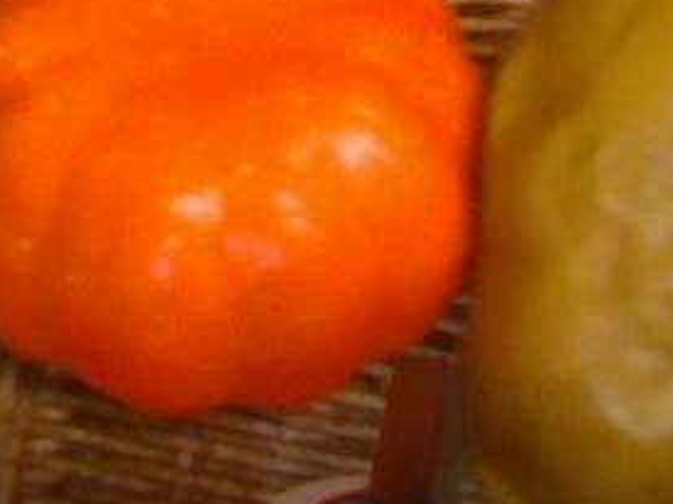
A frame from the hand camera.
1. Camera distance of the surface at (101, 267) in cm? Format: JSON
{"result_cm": 19.5}
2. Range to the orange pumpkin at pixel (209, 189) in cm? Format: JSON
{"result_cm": 19.2}
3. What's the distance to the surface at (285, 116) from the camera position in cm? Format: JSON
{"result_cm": 19.5}
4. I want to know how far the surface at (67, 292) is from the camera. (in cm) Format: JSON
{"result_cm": 20.0}
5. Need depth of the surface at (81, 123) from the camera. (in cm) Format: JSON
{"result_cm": 19.8}
